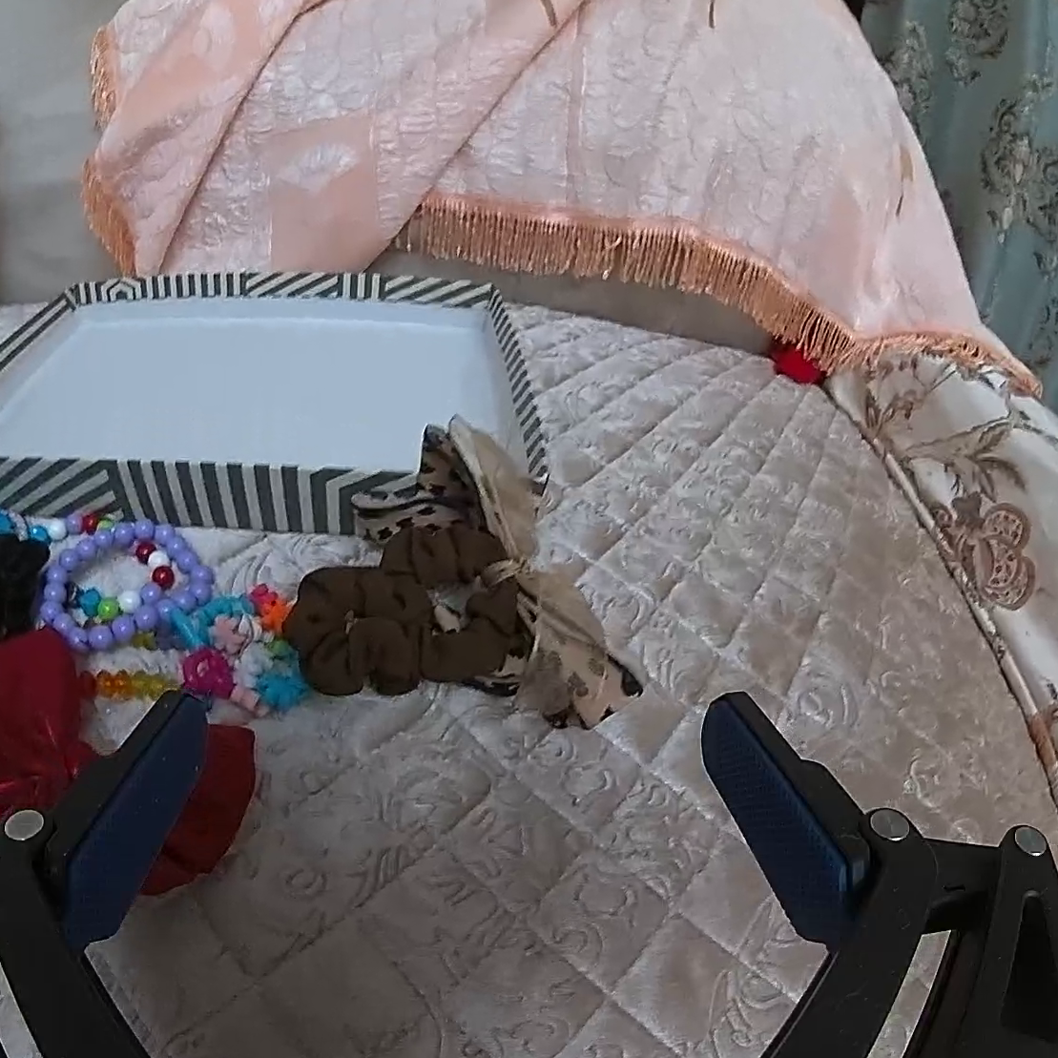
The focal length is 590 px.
Which would a vertical shutter slit moving right-to-left across the frame expose last, the peach fringed throw or the red bow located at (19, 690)?
=> The red bow
Which way, right or left in the camera's view, would the red bow move if kicked on the side turned toward the brown scrunchie?
=> Left
If your gaze crosses the photo side to side and lands on the peach fringed throw earlier than the brown scrunchie, which edge is it heading toward, left or right?
=> Left
If a depth image from this camera shows near things brighter, would the red bow appear darker than the peach fringed throw?
=> No
Suppose the wrist-camera picture is spun 180 degrees. Of the peach fringed throw or the red bow, which ends up closer to the image's bottom?
=> The peach fringed throw
If this picture were rotated 90 degrees counterclockwise, which of the red bow or the peach fringed throw would be further left?
=> The peach fringed throw
